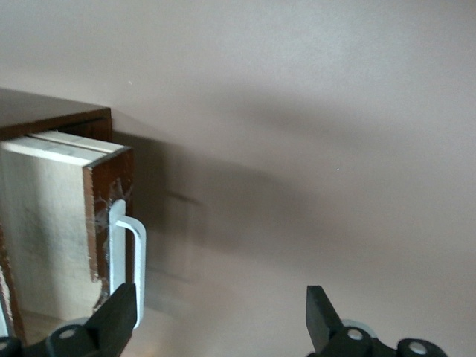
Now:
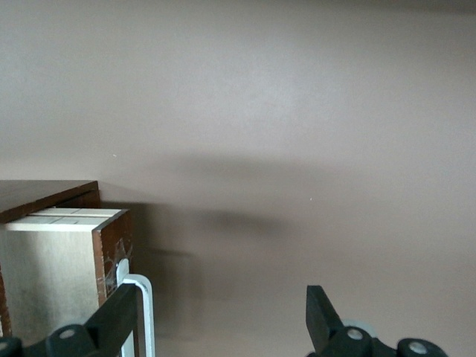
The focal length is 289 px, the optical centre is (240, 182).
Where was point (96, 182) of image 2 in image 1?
[108, 109]
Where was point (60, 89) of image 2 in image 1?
out of view
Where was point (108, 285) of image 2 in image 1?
[98, 226]
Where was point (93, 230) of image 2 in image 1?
[84, 167]
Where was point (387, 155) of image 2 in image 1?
[443, 136]
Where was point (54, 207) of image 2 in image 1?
[56, 131]
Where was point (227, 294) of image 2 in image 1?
[229, 248]
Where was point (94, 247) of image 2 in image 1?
[85, 185]
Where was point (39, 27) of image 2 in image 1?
out of view
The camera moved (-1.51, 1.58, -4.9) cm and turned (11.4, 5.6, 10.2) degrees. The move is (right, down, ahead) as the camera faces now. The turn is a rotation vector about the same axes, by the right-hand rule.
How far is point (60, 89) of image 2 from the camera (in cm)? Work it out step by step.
In image 1: out of view, so can't triangulate
Estimated depth ≈ 45.7 cm
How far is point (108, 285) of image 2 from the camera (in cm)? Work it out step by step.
In image 1: (98, 226)
Lens distortion: small
Corrected for the turn = (98, 226) rotated by (-11.4, -5.6, -10.2) degrees = (67, 323)
Disparity in x = 67 − 108 = -41 px
Pixels from centre = 67 − 240 = -173 px
Depth = (focal length × move right − pixels from centre × move ahead) / disparity = (289 × (-1.51) − (-173) × (-4.9)) / (-41) = (-436.39 − 847.7) / (-41) = -1284.09 / (-41) = 31.3 cm
